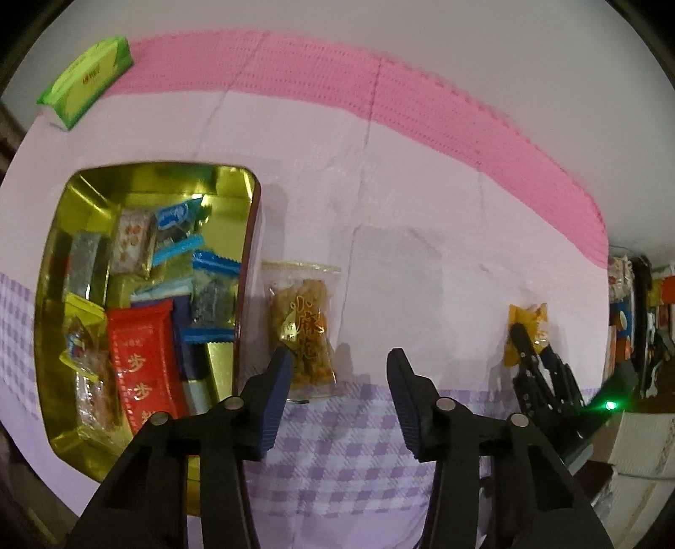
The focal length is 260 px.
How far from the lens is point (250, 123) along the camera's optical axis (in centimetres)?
19.5

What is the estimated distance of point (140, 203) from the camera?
0.508ft

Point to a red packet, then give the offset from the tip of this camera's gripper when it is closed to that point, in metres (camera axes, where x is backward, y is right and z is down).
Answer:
[141,368], offset (0.008, -0.123, 0.017)

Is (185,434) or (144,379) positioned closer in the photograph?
(185,434)

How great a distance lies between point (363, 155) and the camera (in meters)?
0.213

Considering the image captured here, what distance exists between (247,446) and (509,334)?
0.257 m

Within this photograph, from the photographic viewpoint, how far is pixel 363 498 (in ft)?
0.536

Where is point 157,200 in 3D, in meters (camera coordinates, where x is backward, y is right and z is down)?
(-0.159, -0.143, -0.068)

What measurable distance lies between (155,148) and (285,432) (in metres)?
0.272

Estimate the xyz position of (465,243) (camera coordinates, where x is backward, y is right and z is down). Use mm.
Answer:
(-222, 122, -40)

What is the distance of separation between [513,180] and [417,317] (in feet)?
0.782

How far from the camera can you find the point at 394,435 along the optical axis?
0.590 feet

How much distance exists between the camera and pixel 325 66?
0.225m

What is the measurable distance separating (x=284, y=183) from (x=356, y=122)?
0.340 ft

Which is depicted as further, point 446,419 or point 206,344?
point 206,344

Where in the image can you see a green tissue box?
(85, 80)

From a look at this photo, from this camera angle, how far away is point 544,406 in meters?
0.152

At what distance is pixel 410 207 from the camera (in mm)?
214

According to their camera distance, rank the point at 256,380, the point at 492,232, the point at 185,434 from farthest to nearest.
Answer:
the point at 492,232 → the point at 256,380 → the point at 185,434

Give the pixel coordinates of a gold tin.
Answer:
(249, 203)
